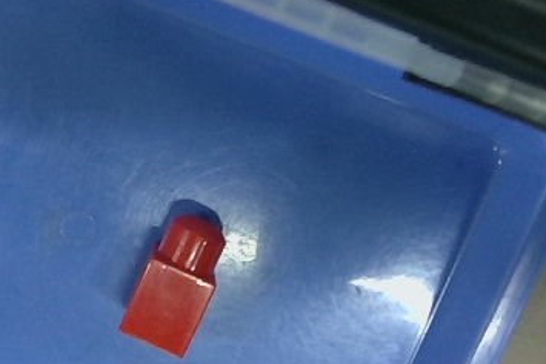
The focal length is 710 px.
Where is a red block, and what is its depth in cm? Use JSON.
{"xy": [166, 309], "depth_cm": 31.3}
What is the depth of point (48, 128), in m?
0.327
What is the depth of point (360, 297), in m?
0.340
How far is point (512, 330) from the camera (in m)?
0.318
